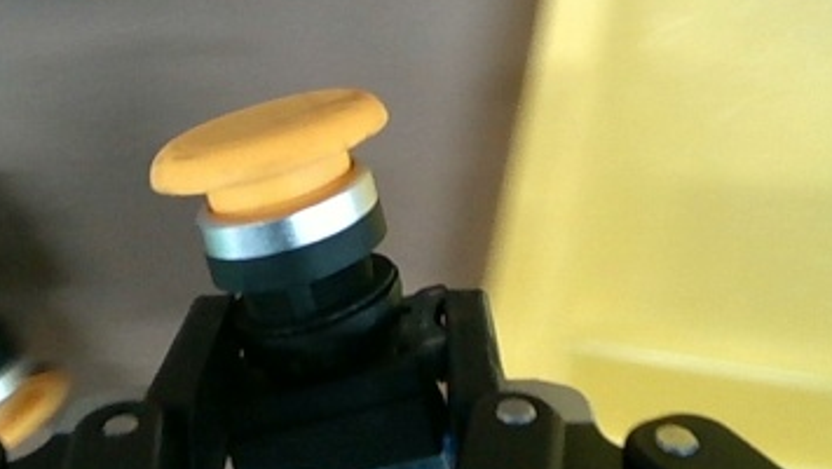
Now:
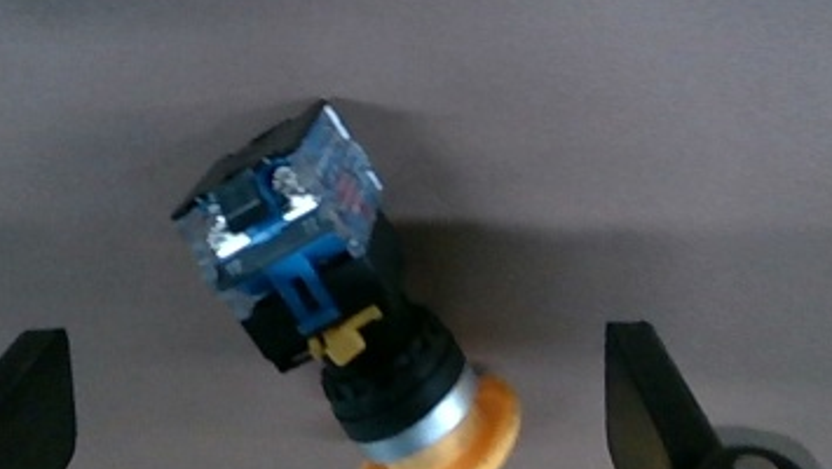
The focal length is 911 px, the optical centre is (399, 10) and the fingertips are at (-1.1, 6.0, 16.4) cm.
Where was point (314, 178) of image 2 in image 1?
out of view
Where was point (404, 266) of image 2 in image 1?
out of view
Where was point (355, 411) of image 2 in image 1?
out of view
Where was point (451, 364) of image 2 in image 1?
out of view
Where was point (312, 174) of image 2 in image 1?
out of view
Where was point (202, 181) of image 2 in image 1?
out of view
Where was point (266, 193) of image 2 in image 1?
out of view
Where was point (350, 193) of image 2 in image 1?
out of view
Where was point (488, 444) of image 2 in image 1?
[18, 419]
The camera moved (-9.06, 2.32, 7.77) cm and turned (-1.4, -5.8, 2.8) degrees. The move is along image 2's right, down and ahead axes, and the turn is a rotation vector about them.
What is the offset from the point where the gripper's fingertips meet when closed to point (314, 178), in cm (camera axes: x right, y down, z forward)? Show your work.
Same point in image 1: out of view, so can't triangulate
Depth ~ 17.0 cm
Right of the camera = (x - centre x) * depth / focal length = (314 - 399) * 17.0 / 911 = -1.6 cm
Down from the camera = (y - centre y) * depth / focal length = (178 - 10) * 17.0 / 911 = 3.1 cm
From the fingertips = (right, down, depth) - fingertips = (-1.6, 3.1, 17.0) - (-1.1, 6.0, 16.4) = (-0.5, -2.9, 0.6) cm
Between the fingers? no
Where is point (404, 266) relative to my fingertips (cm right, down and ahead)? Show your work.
Same point in image 1: out of view, so can't triangulate
Depth ~ 18.8 cm
Right of the camera = (x - centre x) * depth / focal length = (404 - 399) * 18.8 / 911 = 0.1 cm
Down from the camera = (y - centre y) * depth / focal length = (266 - 10) * 18.8 / 911 = 5.3 cm
From the fingertips = (right, down, depth) - fingertips = (0.1, 5.3, 18.8) - (-1.1, 6.0, 16.4) = (1.2, -0.7, 2.4) cm
Between the fingers? no
